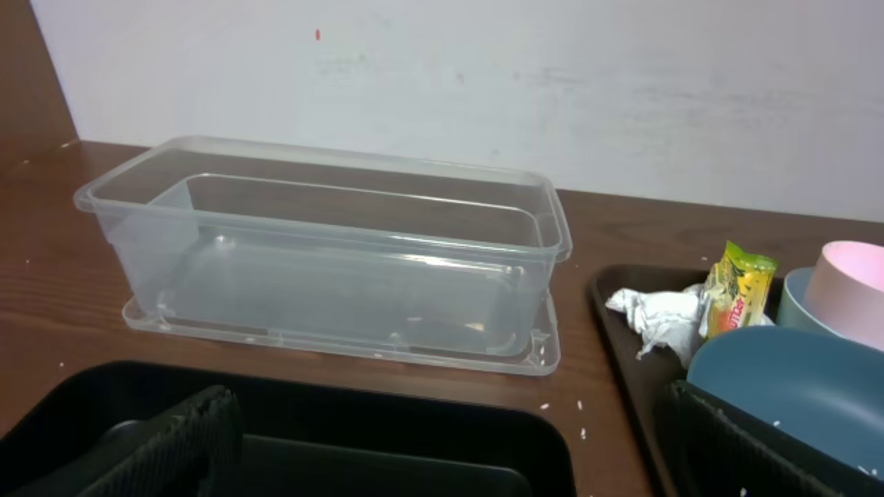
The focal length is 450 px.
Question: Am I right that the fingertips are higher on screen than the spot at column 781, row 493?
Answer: Yes.

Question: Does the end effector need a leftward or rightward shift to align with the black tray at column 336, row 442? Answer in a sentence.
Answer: The black tray at column 336, row 442 lies to the gripper's left.

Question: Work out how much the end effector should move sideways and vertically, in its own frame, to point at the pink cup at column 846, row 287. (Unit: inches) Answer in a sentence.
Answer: To line the gripper up with the pink cup at column 846, row 287 in its own frame, it should move 10.9 inches right and 3.4 inches down.

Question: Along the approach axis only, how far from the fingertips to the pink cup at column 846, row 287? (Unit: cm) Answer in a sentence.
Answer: The remaining forward travel before the fingers are even with the pink cup at column 846, row 287 is 19.3 centimeters.

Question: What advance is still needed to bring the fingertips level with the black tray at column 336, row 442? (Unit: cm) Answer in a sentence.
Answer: Along the gripper's pointing direction, the black tray at column 336, row 442 lies ahead of the fingertips by 11.3 centimeters.

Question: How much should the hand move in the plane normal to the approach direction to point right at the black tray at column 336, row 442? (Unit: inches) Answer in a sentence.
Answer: The alignment correction needed for the black tray at column 336, row 442 in the gripper's own frame is 2.5 inches left and 5.6 inches down.

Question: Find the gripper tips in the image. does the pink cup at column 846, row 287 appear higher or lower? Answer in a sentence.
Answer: In the image, the pink cup at column 846, row 287 appears higher than the gripper tips.

